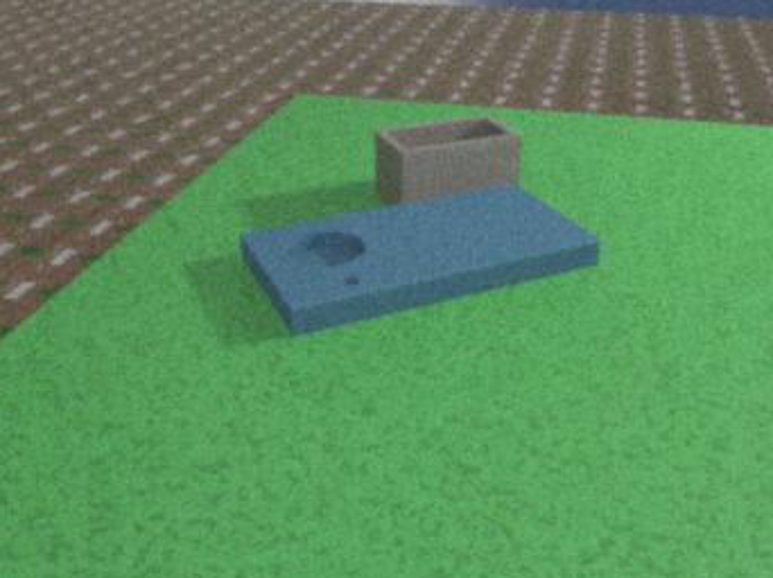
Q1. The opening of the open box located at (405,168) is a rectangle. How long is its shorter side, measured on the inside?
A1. 3 cm.

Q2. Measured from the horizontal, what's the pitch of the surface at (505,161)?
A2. 90 degrees.

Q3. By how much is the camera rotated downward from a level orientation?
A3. 29 degrees.

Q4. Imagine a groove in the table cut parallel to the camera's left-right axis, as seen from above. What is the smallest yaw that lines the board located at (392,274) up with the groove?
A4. 24 degrees.

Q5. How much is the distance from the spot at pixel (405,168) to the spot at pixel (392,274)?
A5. 9 cm.

